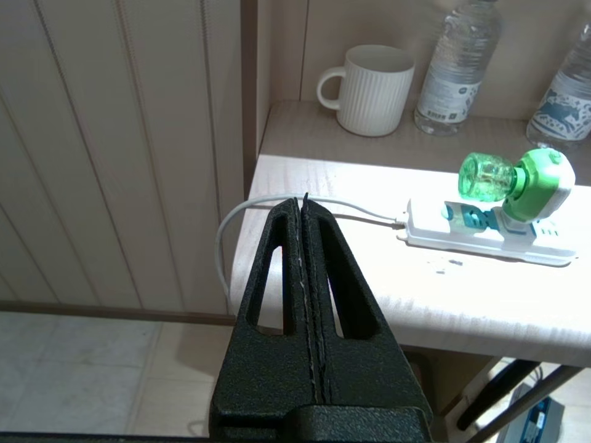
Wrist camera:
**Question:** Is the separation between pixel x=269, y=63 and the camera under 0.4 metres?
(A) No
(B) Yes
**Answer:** (A)

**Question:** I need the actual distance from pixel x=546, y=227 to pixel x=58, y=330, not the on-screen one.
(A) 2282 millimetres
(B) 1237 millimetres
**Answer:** (B)

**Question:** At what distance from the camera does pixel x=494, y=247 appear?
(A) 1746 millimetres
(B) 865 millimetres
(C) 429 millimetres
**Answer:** (C)

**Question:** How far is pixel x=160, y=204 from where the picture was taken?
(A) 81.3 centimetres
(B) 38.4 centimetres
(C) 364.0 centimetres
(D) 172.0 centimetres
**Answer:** (A)

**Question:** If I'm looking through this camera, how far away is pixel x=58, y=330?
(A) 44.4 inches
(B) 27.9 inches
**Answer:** (A)

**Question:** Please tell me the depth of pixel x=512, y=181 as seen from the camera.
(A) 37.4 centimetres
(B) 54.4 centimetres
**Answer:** (A)

